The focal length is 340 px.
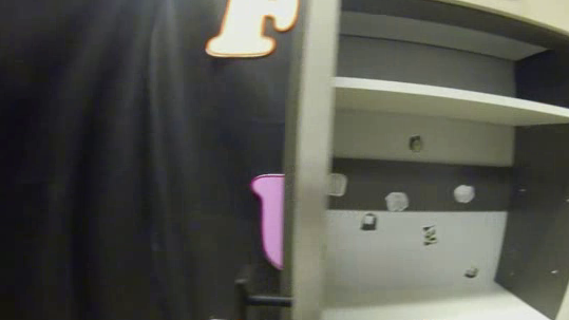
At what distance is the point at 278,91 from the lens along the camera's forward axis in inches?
28.61

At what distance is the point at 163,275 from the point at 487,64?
903 mm

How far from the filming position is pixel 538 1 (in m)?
0.356

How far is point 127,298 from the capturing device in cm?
64.4

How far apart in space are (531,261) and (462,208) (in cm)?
19.6

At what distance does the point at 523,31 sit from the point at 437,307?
59.3 cm

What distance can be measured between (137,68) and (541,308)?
101.3 centimetres

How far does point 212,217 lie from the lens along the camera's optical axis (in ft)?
2.410

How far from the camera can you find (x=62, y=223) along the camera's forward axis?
51.1 centimetres

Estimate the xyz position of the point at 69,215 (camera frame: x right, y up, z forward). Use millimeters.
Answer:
(-406, -107, 529)

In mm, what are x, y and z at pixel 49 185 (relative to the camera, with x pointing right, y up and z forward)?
(-415, -41, 483)

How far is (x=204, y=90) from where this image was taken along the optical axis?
73.2 cm

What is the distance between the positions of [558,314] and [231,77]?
2.760 feet

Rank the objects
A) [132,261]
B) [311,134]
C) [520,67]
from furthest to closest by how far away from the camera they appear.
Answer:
[132,261] → [520,67] → [311,134]

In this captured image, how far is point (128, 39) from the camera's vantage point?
2.180 ft

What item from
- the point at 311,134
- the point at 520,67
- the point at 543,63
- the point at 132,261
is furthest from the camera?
the point at 132,261

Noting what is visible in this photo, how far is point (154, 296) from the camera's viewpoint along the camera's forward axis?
71.8 cm

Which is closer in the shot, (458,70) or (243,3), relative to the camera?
(458,70)

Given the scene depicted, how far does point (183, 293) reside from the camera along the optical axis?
73.3cm

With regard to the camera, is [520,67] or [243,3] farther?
[243,3]

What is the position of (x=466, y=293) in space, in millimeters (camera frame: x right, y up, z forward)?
(379, -322, 590)

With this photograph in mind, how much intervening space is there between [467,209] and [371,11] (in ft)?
1.590

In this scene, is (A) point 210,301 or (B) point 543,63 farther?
(A) point 210,301
